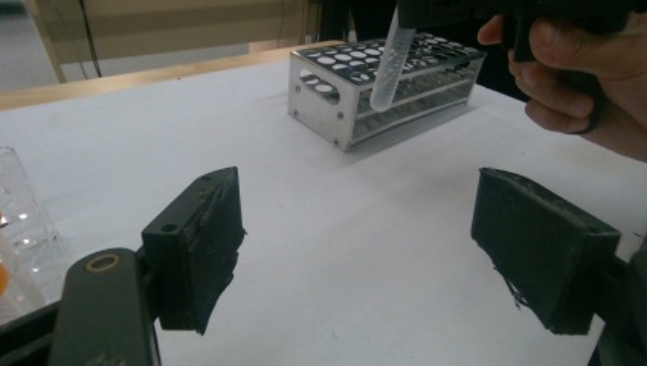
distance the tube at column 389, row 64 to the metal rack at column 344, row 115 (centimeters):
11
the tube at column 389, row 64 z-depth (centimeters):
21
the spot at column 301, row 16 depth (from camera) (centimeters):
176
